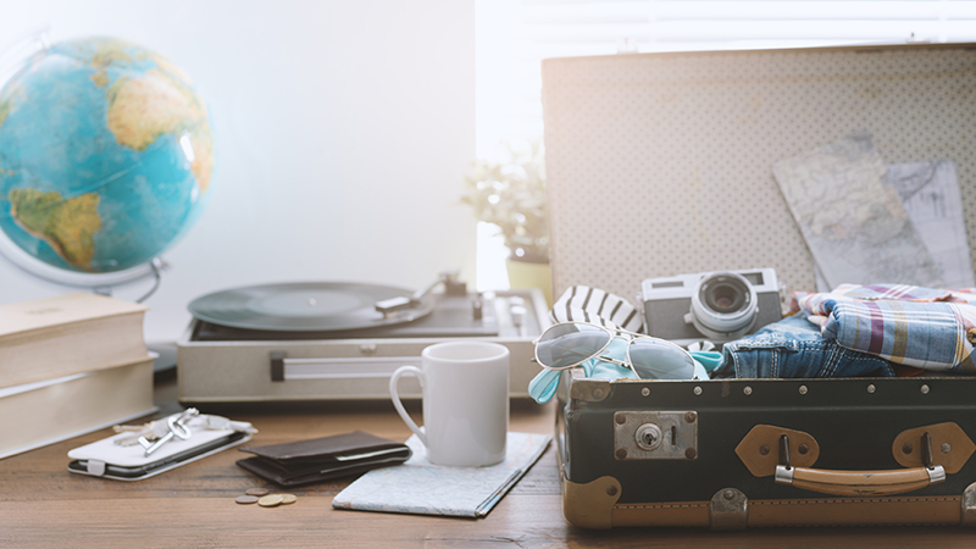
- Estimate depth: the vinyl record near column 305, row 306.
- I'd say 100.7 cm.
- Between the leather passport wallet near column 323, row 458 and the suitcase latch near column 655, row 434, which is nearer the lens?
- The suitcase latch, it seems.
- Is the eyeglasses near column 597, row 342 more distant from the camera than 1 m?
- nope
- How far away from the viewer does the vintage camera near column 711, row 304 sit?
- 82.0 cm from the camera.
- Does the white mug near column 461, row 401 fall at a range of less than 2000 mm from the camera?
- yep
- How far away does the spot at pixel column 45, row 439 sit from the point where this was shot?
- Close to 84.1 cm.
